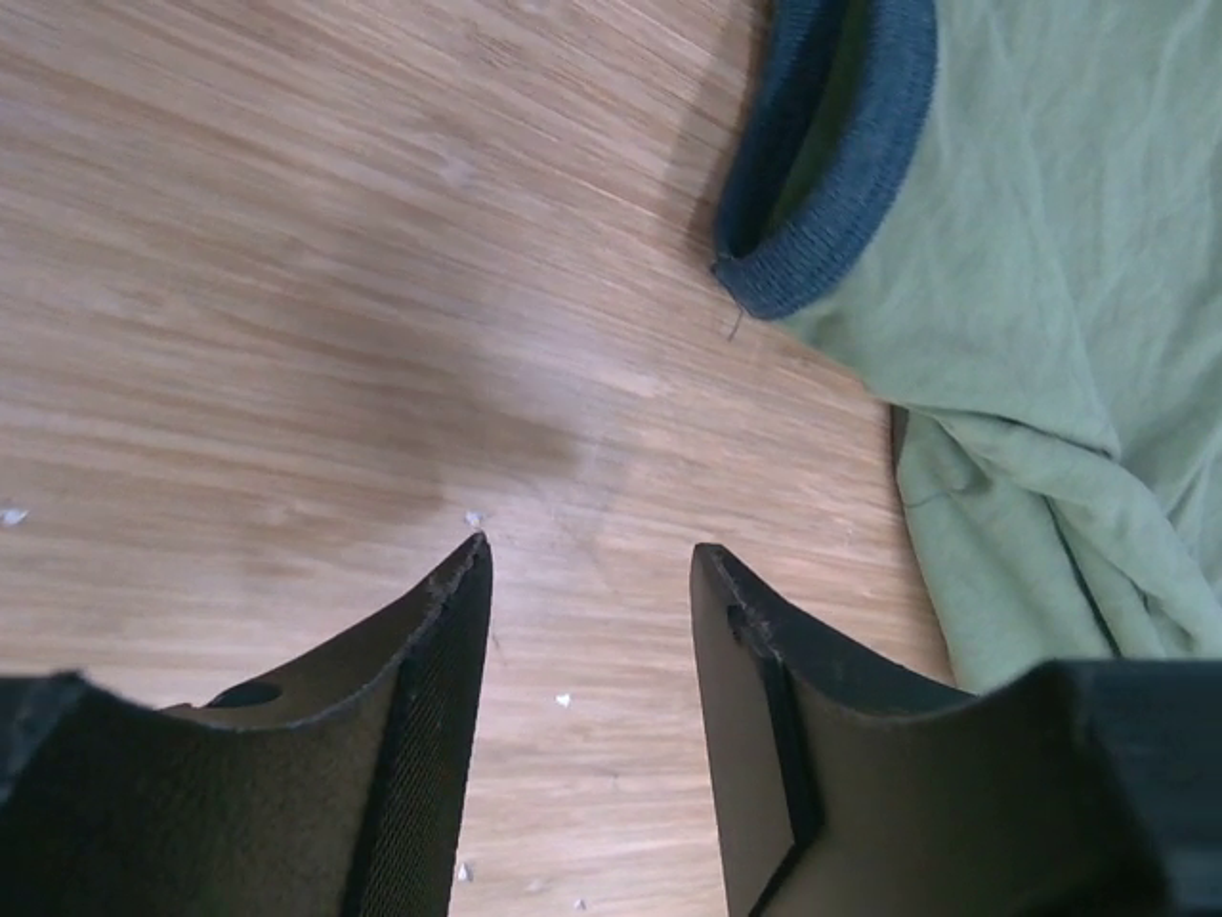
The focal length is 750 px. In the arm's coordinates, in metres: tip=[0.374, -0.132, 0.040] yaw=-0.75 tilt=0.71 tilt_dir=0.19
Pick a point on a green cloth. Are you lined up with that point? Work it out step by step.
Green cloth: pixel (1051, 554)
Where the gripper would land if lowered vertically: (542, 508)
Offset right in the image: about 0.157 m
Offset up in the image: about -0.035 m
Image right, in the arm's axes = (cos(yaw), sin(yaw)) = (cos(-0.75), sin(-0.75)) = (0.732, -0.682)
Image up, in the arm's axes = (-sin(yaw), cos(yaw)) = (0.682, 0.732)
Move = offset right * image right + offset up * image up = 0.157 * (0.732, -0.682) + (-0.035) * (0.682, 0.732) = (0.091, -0.133) m
Goal = tip + move = (0.374, -0.132) + (0.091, -0.133) = (0.465, -0.265) m
Distance to move = sqrt(0.091^2 + (-0.133)^2) = 0.161 m
Lined up (within 0.02 m)? 0.161 >= 0.02, so no
